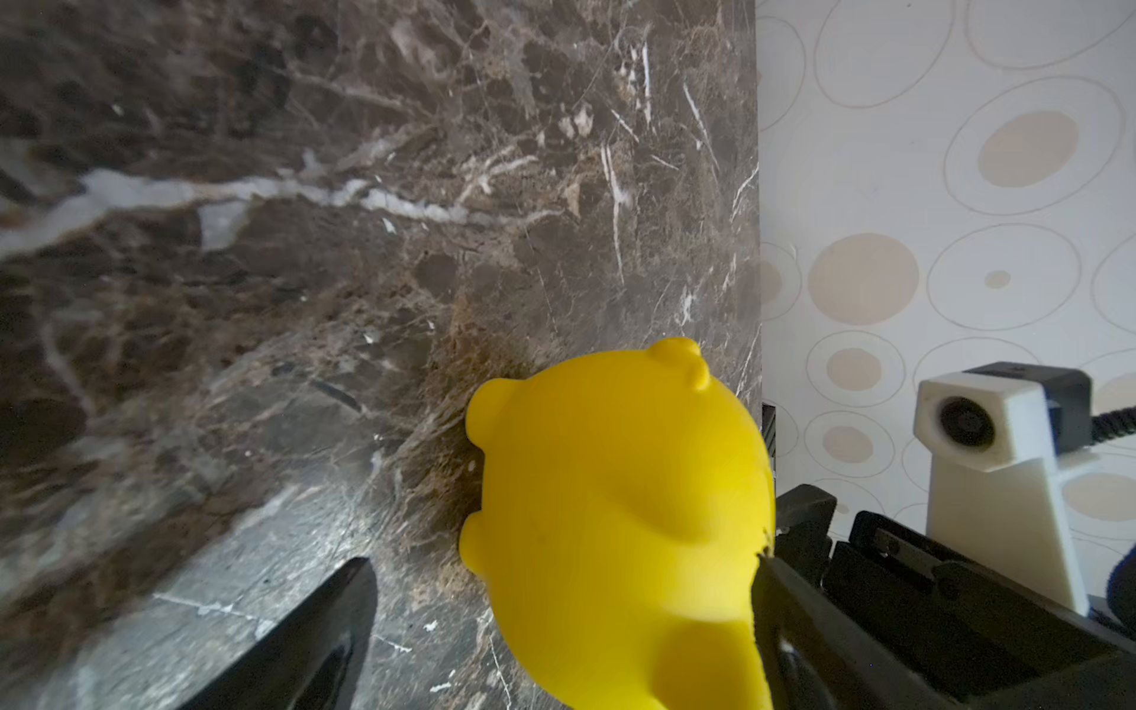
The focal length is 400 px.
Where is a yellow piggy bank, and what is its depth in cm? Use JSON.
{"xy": [621, 528], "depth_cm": 10.5}
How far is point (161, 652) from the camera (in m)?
0.093
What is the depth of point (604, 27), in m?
0.201
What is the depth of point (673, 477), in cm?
10.5
